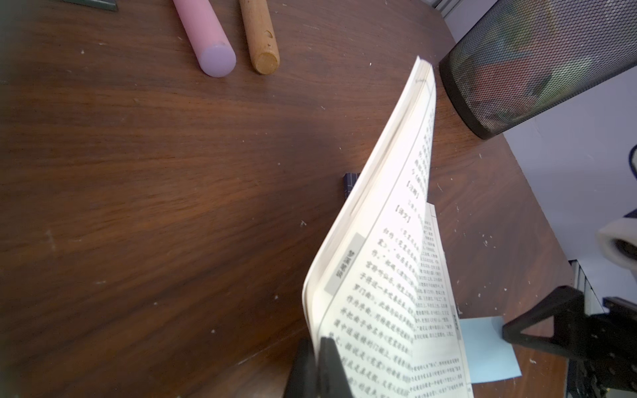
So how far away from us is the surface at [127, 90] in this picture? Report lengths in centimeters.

It's roughly 13.3 centimeters from the lens.

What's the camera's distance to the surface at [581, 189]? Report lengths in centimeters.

Around 51.8 centimeters.

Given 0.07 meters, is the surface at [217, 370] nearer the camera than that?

No.

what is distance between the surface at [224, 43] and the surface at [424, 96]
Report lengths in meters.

Estimated: 0.135 meters.

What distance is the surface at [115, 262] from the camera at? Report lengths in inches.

4.2 inches or so.

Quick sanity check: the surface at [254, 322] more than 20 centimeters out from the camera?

No.

